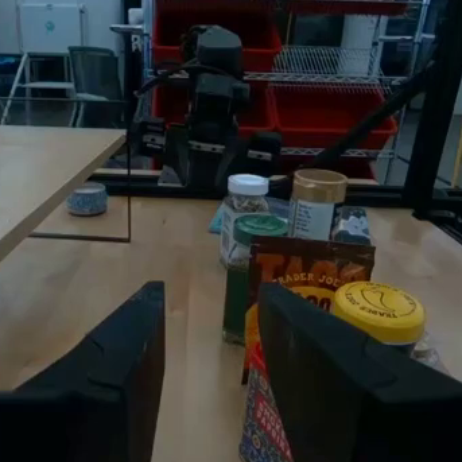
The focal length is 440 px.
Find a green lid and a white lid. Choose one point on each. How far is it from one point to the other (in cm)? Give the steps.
Green lid: pixel (261, 222), depth ≈ 36.1 cm
White lid: pixel (249, 185), depth ≈ 46.9 cm
Gap in the image plane ≈ 4.2 cm
Depth gap = 46.9 - 36.1 = 10.8 cm
Total distance = √(gap in the image plane² + depth gap²) = √(4.2² + 10.8²) = 11.6 cm
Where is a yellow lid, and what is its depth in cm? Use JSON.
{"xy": [376, 306], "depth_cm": 23.9}
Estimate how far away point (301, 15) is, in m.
2.173
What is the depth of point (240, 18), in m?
2.010
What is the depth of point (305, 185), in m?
0.479
